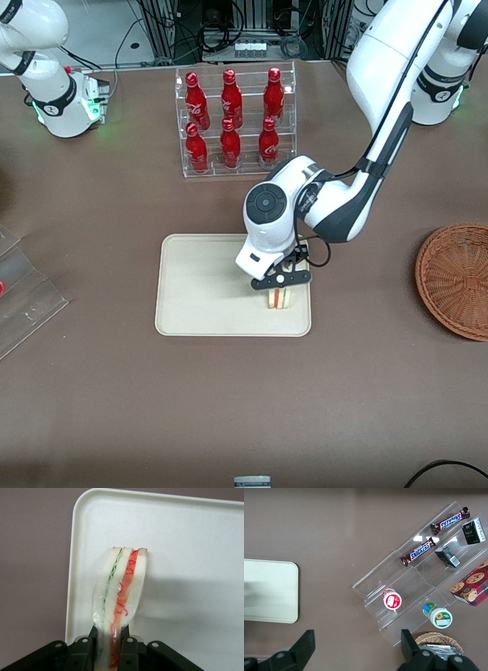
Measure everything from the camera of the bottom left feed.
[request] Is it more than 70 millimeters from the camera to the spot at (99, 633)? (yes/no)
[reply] Yes
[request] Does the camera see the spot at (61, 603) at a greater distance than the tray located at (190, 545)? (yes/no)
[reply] Yes
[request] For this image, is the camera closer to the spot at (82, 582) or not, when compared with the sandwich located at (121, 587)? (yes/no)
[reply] No
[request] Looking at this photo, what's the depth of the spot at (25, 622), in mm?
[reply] 242 millimeters
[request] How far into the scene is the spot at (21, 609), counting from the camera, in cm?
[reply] 23.8 centimeters
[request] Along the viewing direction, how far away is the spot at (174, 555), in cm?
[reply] 19.7 centimeters
